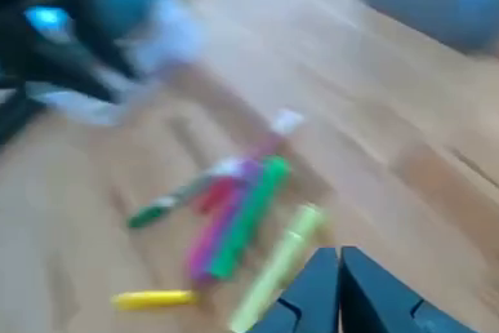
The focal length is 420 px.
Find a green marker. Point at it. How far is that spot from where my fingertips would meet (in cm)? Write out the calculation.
Where the fingertips would meet: pixel (342, 264), depth ≈ 10.9 cm
Green marker: pixel (237, 236), depth ≈ 37.1 cm
Ahead = object depth − fingertip depth = 37.1 − 10.9 = 26.2 cm
Right of the fingertips ≈ -6.6 cm
Down from the fingertips ≈ 2.0 cm
Total distance = √(ahead² + right² + down²) = √(26.2² + (-6.6)² + 2.0²) = 27.1 cm
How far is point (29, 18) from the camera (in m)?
0.253
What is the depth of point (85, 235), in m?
0.467
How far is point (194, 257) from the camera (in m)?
0.389
